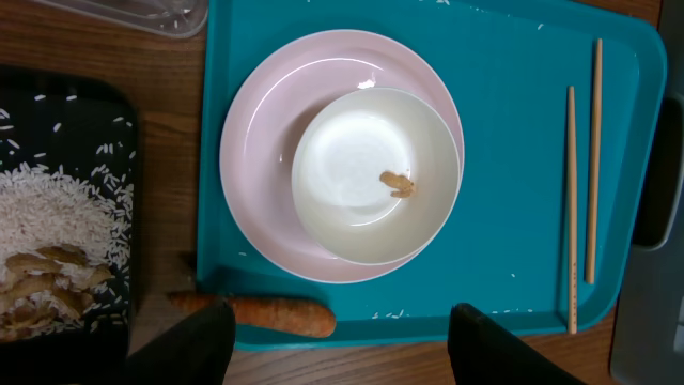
To be in line with the white bowl near x=378, y=133, the fingertips should slide 0.028 m right.
In the gripper's forward direction, the gap from the tips to the white bowl near x=378, y=133 measures 0.193 m.
